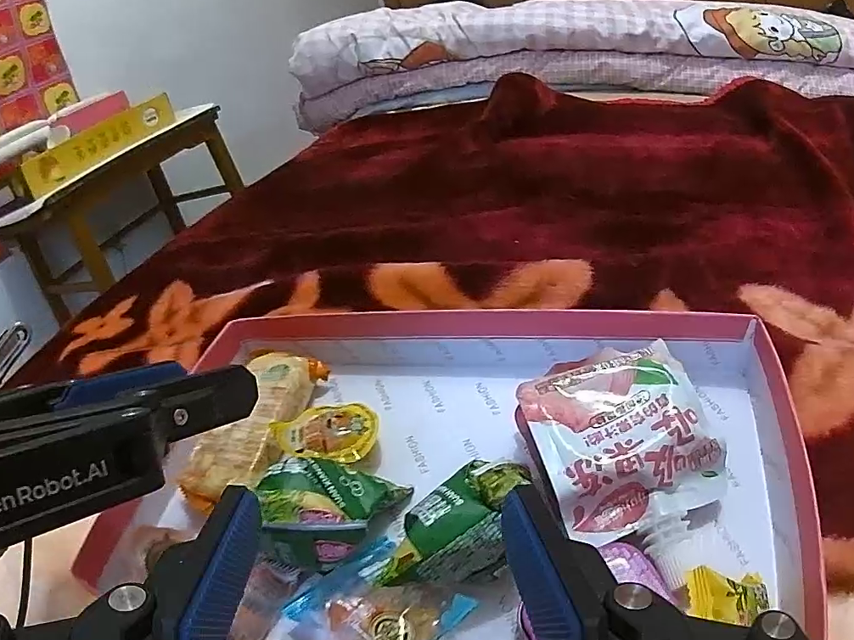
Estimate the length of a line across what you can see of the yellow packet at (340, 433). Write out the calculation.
True span ≈ 4.9 cm
Opposite edges: (273, 433), (377, 433)
Apparent span = 377 - 273 = 104 px
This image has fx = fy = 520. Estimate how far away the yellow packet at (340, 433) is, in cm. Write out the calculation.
Depth = focal length · true span / apparent span = 520 · 4.9 / 104 = 24.5 cm
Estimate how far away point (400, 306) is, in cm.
32.2
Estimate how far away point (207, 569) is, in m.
0.08
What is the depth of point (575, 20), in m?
0.73
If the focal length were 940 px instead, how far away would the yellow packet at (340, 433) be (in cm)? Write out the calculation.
Depth = focal length · true span / apparent span = 940 · 4.9 / 104 = 44.3 cm
